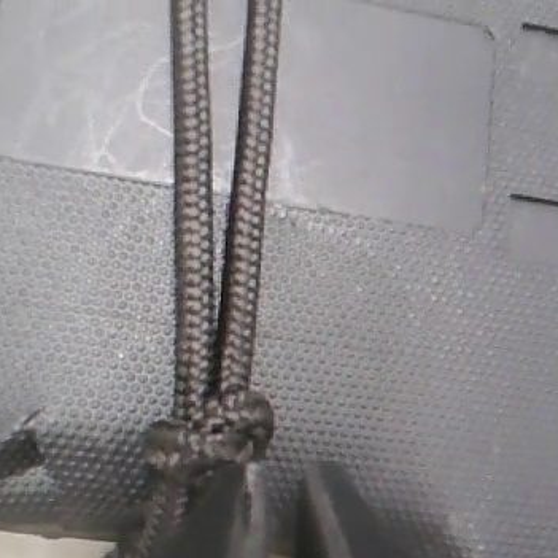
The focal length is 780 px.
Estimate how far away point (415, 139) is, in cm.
15.1
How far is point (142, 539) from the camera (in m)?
0.13
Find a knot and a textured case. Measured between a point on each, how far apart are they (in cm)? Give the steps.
Knot: pixel (232, 428), depth ≈ 12.9 cm
Textured case: pixel (536, 329), depth ≈ 14.7 cm
Offset across the image ≈ 5.8 cm
Depth offset = 14.7 - 12.9 = 1.8 cm
Total distance = sqrt(offset across the image^2 + depth offset^2) = sqrt(5.8^2 + 1.8^2) = 6.1 cm
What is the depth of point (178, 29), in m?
0.14
